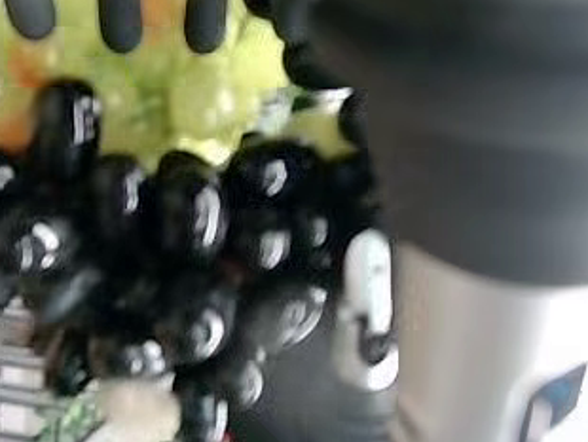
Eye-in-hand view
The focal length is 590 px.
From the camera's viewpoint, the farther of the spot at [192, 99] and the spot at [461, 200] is the spot at [192, 99].
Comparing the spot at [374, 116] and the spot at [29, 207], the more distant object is the spot at [29, 207].
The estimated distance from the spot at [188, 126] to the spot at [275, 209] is 40 millimeters.
